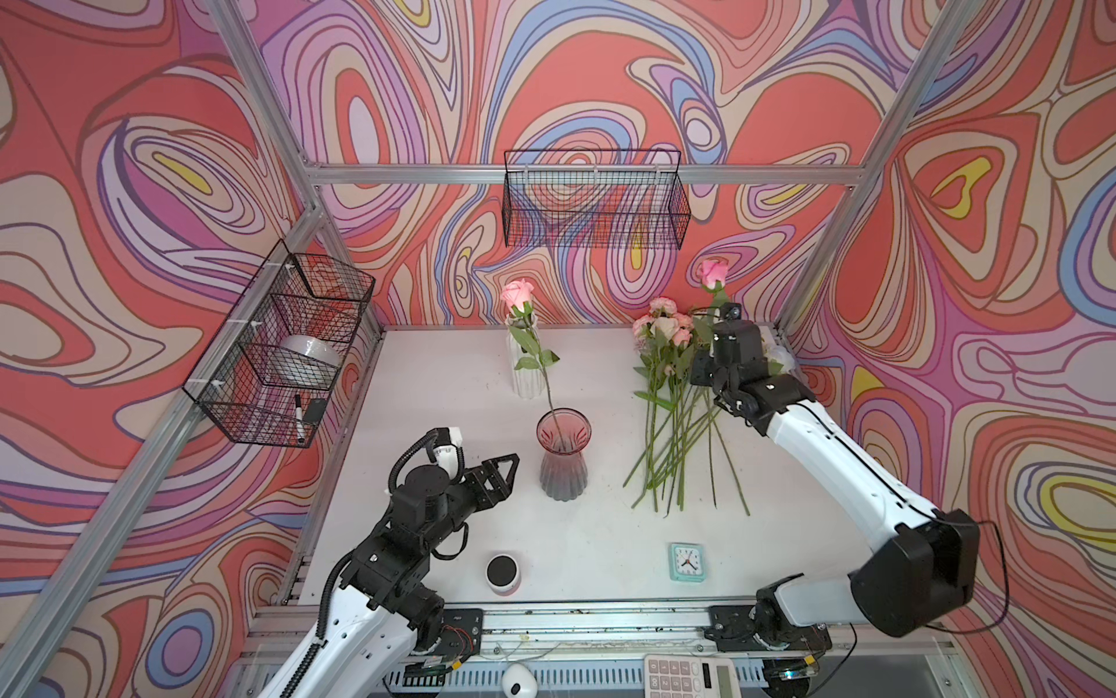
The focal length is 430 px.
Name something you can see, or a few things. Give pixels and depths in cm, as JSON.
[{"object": "pink grey glass vase", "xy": [563, 434], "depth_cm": 82.0}, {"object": "mint green small clock", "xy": [687, 559], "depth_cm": 80.9}]
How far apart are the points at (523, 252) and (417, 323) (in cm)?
40.6
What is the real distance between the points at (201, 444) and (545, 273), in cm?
80.4
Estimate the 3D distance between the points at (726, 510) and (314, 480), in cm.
90.6
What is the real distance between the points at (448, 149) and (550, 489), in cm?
74.8
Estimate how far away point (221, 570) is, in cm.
68.7
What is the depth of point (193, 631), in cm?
63.5
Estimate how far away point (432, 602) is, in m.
0.659
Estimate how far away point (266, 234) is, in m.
0.811
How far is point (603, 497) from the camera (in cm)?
91.4
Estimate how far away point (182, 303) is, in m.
0.629
